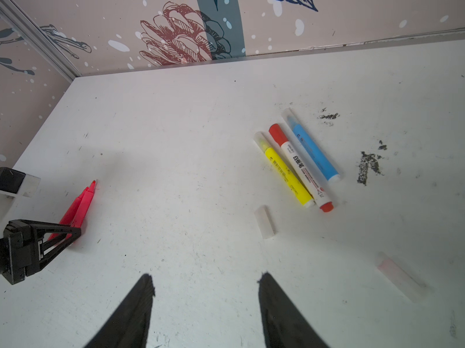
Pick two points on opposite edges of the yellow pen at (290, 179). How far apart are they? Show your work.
Real size ≈ 13.4 cm
Edges: (255, 133), (311, 206)
Apparent size = √((311 − 255)² + (206 − 133)²) = 92 px
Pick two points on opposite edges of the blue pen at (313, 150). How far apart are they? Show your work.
Real size ≈ 13.5 cm
Edges: (284, 109), (336, 181)
Apparent size = √((336 − 284)² + (181 − 109)²) = 89 px
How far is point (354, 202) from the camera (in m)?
0.24
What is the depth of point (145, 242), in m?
0.32
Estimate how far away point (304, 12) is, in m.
0.36
